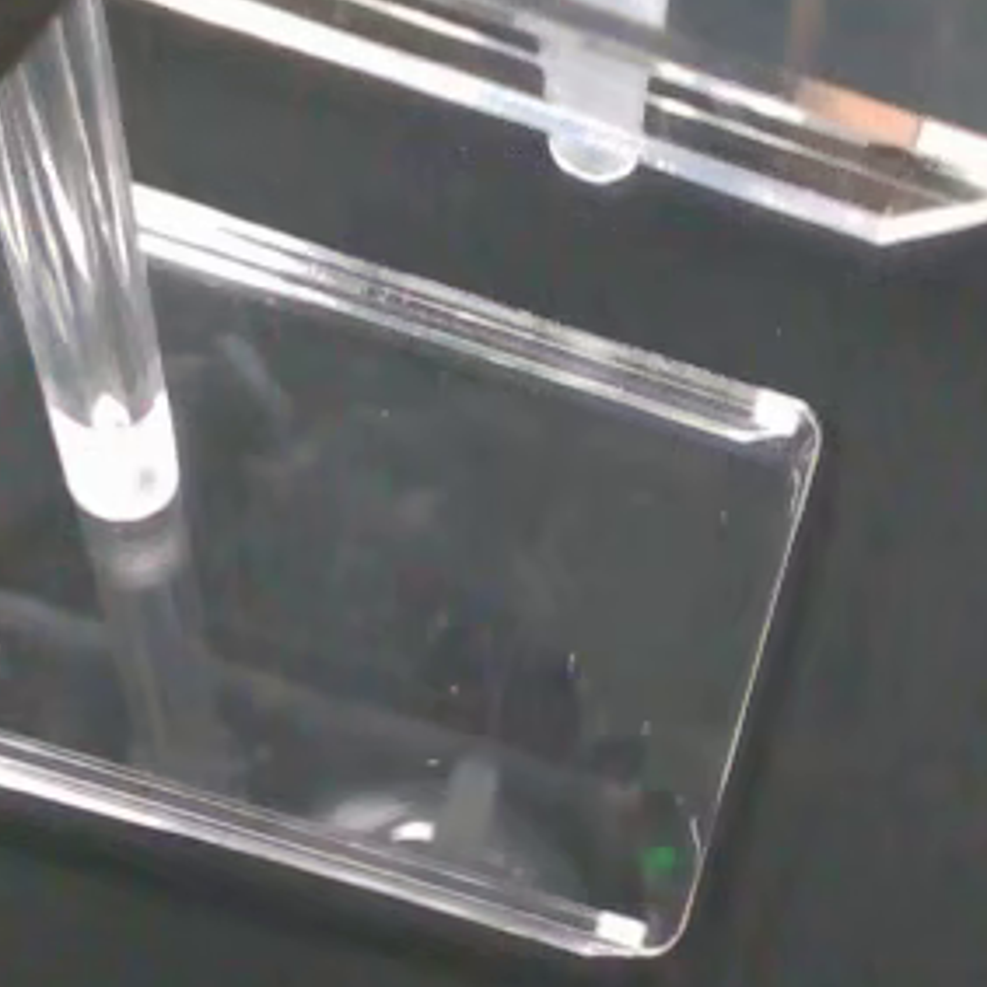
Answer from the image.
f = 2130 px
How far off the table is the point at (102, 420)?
3.3cm
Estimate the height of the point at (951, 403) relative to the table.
0.0cm
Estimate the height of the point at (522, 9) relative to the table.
18.1cm
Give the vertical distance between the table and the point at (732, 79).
18.1cm
